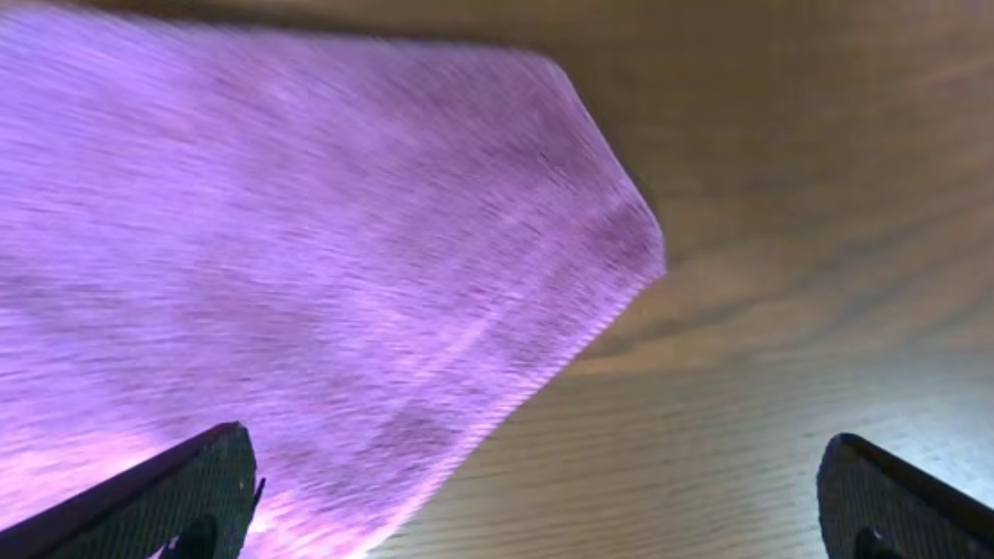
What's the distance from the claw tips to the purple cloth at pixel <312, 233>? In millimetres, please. It's 100 millimetres.
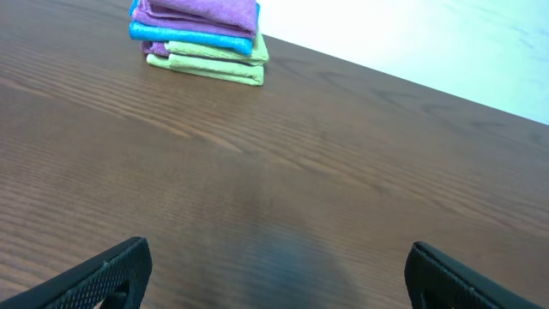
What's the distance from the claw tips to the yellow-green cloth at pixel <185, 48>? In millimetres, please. It's 348 millimetres.
